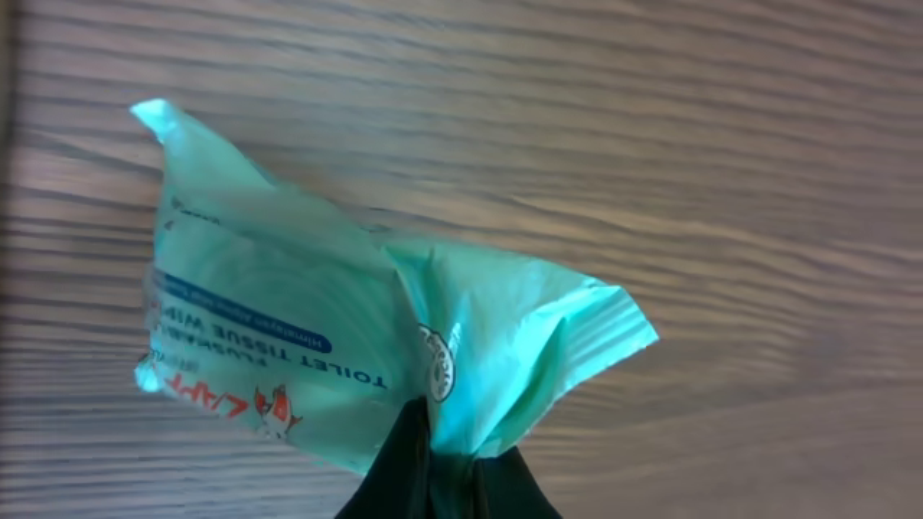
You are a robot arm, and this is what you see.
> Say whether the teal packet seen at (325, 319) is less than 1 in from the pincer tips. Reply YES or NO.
NO
